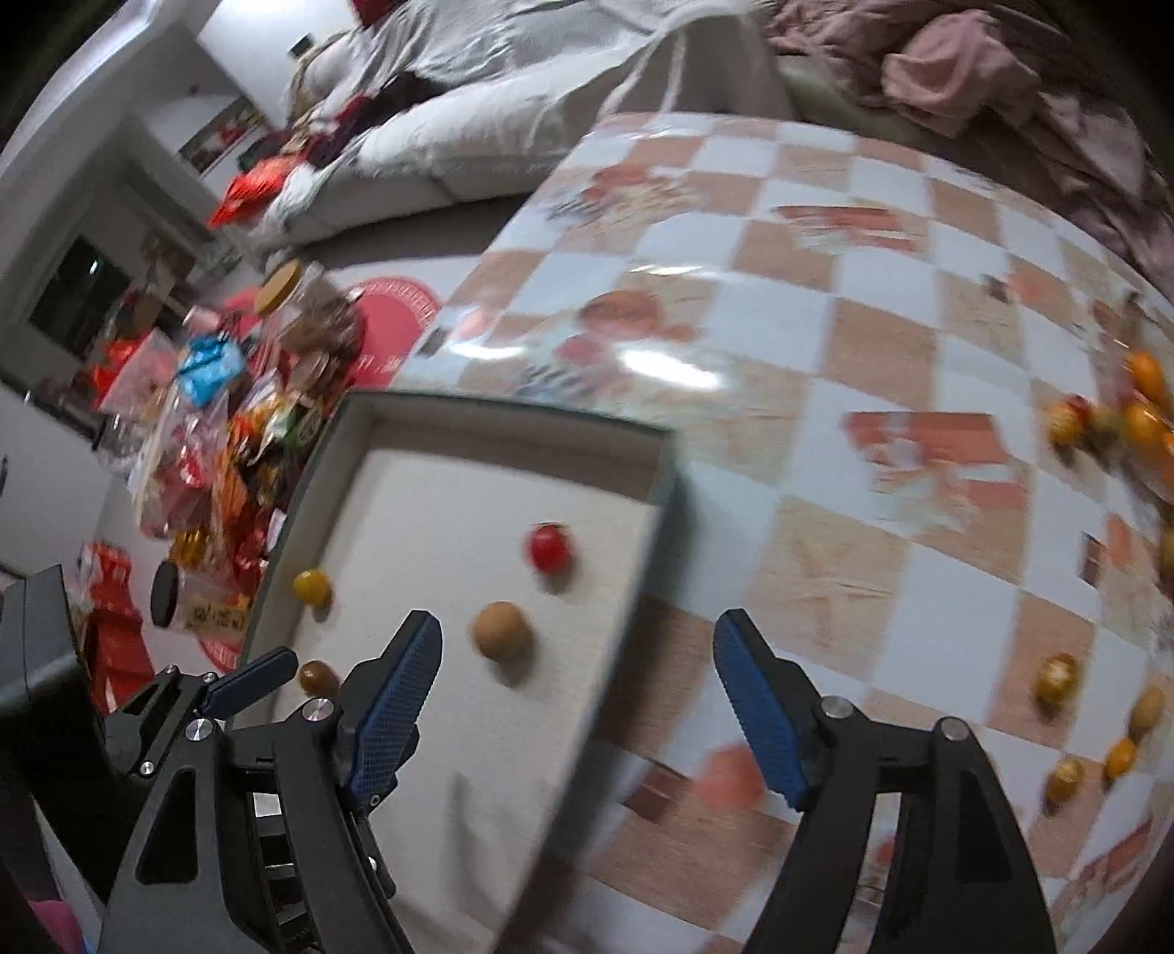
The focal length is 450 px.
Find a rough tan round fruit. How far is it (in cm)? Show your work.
Pixel: (503, 634)
Edges: (472, 641), (527, 620)
Size in the image = sqrt((527 - 472)^2 + (641 - 620)^2) = 59 px
Real size: about 2.5 cm
Depth = focal length * real size / size in the image = 450 * 2.5 / 59 = 19.1 cm
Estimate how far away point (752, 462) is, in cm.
19.2
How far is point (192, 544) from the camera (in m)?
0.535
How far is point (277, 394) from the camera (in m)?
0.588
